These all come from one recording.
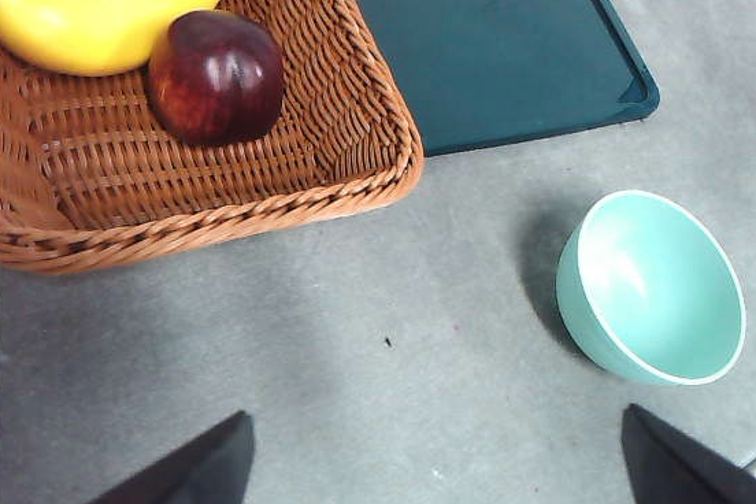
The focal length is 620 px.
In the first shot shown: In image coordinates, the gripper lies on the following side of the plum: right.
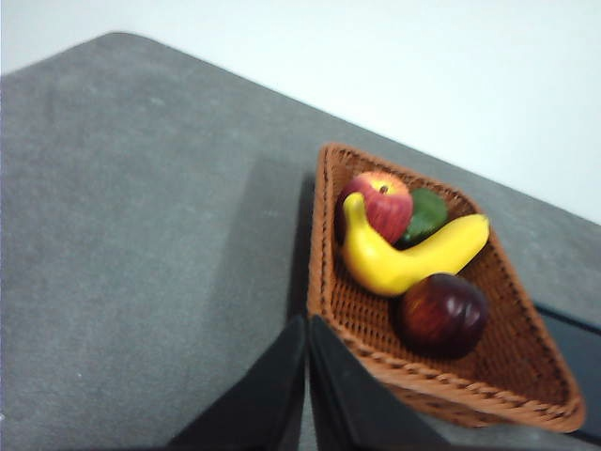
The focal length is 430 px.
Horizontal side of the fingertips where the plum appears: right
